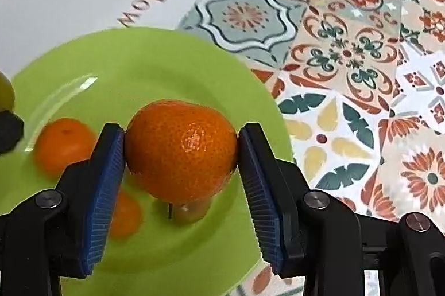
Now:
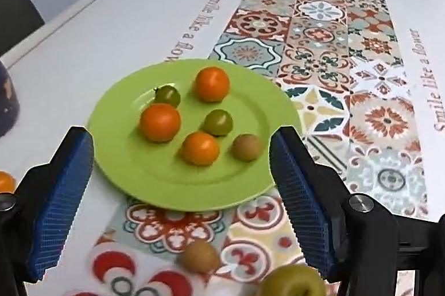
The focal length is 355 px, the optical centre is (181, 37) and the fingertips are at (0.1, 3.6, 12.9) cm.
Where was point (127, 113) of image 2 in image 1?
[35, 117]
